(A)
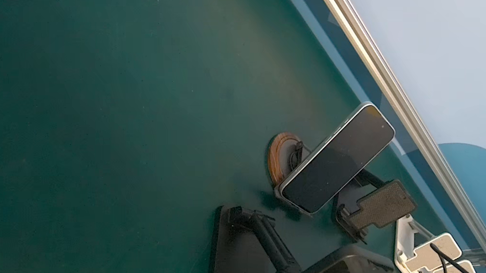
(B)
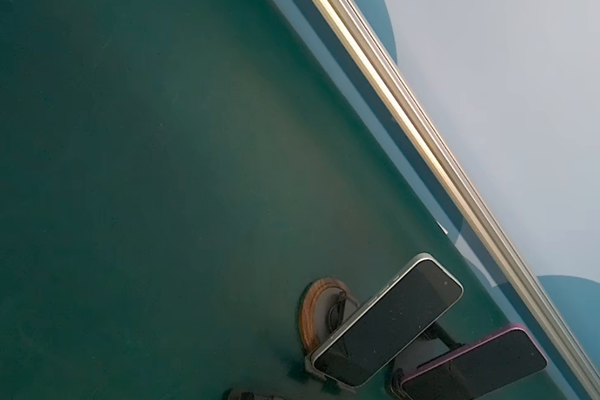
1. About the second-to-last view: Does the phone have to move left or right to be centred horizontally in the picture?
Left.
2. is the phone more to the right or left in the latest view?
Right.
